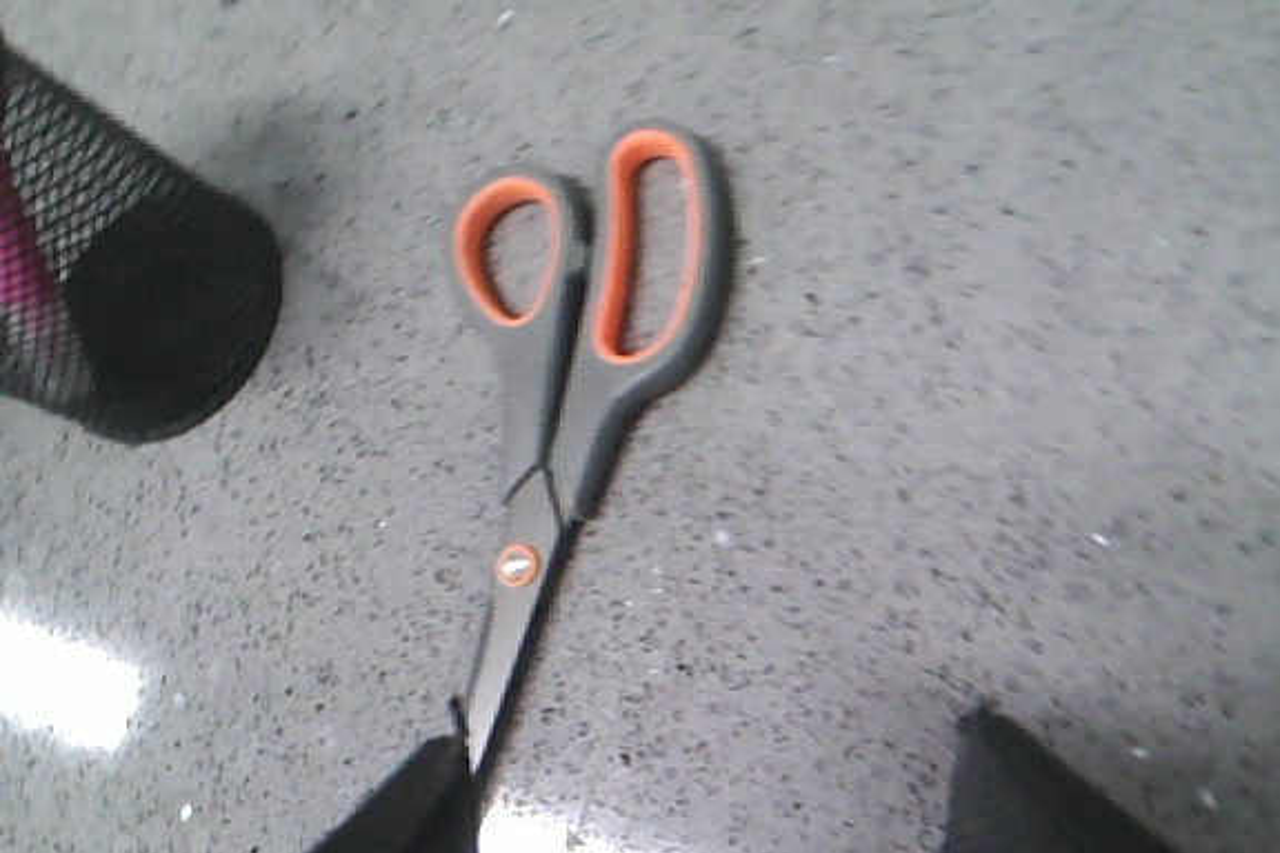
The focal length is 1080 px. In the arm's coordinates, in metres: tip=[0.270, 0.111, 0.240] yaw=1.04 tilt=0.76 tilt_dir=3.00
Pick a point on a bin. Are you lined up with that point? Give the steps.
Bin: pixel (132, 292)
Going straight down, the gripper lands at: (926, 842)
Gap right in the picture ~ -0.196 m
Gap up in the picture ~ 0.150 m
Picture right, in the arm's axes = (cos(yaw), sin(yaw)) = (cos(1.04), sin(1.04)) = (0.506, 0.862)
Picture up, in the arm's axes = (-sin(yaw), cos(yaw)) = (-0.862, 0.506)
Move = gap right * picture right + gap up * picture up = -0.196 * (0.506, 0.862) + 0.150 * (-0.862, 0.506) = (-0.228, -0.093) m
Target = tip + move = (0.270, 0.111) + (-0.228, -0.093) = (0.042, 0.018) m
Distance to move = sqrt((-0.228)**2 + (-0.093)**2) = 0.246 m
Lined up (within 0.02 m)? 0.246 >= 0.02, so no
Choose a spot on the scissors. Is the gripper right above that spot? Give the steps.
Scissors: pixel (556, 423)
Going straight down, the gripper lands at: (926, 842)
Gap right in the picture ~ -0.080 m
Gap up in the picture ~ 0.103 m
Picture right, in the arm's axes = (cos(yaw), sin(yaw)) = (cos(1.04), sin(1.04)) = (0.506, 0.862)
Picture up, in the arm's axes = (-sin(yaw), cos(yaw)) = (-0.862, 0.506)
Move = gap right * picture right + gap up * picture up = -0.080 * (0.506, 0.862) + 0.103 * (-0.862, 0.506) = (-0.129, -0.017) m
Target = tip + move = (0.270, 0.111) + (-0.129, -0.017) = (0.141, 0.094) m
Distance to move = sqrt((-0.129)**2 + (-0.017)**2) = 0.130 m
Lined up (within 0.02 m)? 0.130 >= 0.02, so no
